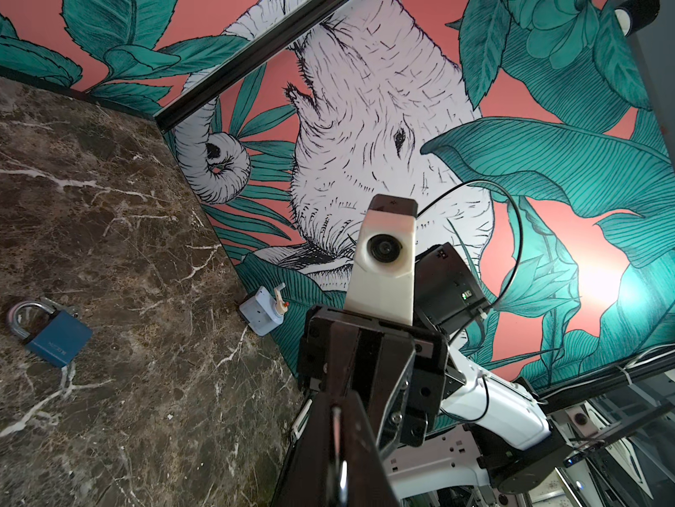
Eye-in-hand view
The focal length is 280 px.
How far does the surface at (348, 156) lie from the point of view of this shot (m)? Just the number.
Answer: 0.673
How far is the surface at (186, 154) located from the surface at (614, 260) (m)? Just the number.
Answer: 1.043
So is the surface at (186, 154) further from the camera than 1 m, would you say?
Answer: No.
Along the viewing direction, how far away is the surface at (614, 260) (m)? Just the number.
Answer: 0.649
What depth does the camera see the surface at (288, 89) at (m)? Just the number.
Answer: 0.659
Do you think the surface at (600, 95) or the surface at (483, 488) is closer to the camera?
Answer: surface at (483, 488)
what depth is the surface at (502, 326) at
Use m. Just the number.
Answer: 0.716
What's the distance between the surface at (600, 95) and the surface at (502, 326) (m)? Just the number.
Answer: 0.507
